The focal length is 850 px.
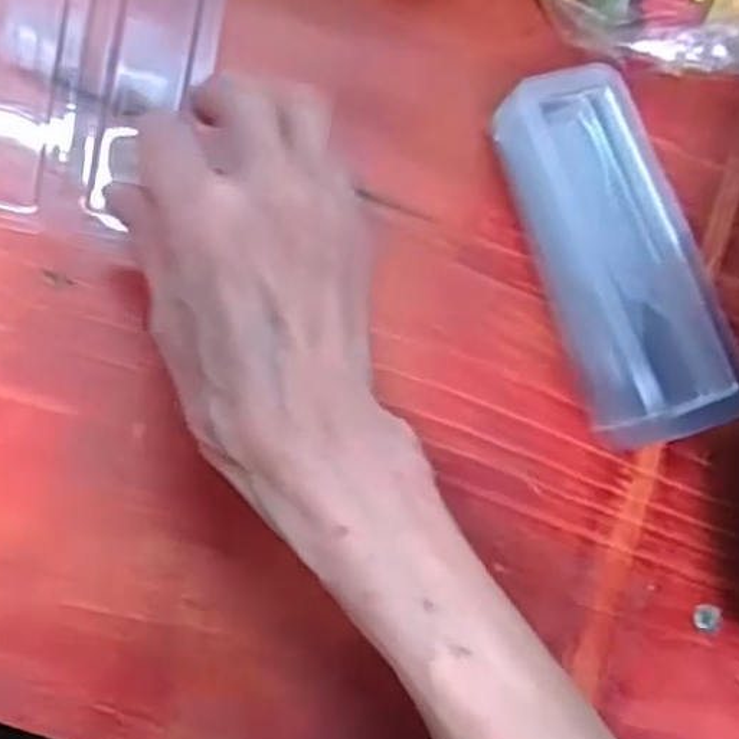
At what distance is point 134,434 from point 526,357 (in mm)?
155

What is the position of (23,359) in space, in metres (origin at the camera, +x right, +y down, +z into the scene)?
(-0.126, -0.004, 0.299)

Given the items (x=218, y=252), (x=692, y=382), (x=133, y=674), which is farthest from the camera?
(x=692, y=382)

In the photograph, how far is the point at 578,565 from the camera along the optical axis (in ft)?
1.140

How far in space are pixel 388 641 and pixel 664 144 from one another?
243mm

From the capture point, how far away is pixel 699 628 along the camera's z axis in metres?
0.359

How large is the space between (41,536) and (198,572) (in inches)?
2.35

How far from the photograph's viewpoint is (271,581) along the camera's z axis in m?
0.315

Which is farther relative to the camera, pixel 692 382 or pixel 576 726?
pixel 692 382

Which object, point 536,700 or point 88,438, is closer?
point 536,700

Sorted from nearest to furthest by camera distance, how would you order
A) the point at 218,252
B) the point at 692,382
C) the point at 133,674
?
the point at 218,252
the point at 133,674
the point at 692,382

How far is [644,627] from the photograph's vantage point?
0.350m

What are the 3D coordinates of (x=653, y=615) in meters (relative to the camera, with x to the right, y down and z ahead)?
(0.109, 0.099, 0.352)

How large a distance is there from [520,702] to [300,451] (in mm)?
95

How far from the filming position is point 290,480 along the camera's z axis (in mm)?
244

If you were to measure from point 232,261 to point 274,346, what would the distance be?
0.086 feet

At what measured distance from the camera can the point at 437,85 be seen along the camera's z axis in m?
0.362

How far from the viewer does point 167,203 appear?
24.6 centimetres

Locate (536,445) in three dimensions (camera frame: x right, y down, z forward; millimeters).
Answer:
(63, 32, 350)

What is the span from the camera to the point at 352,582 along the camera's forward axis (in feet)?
0.805

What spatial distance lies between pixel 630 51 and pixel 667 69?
17 mm

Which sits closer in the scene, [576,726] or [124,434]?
[576,726]

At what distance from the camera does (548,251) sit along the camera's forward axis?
0.349 metres
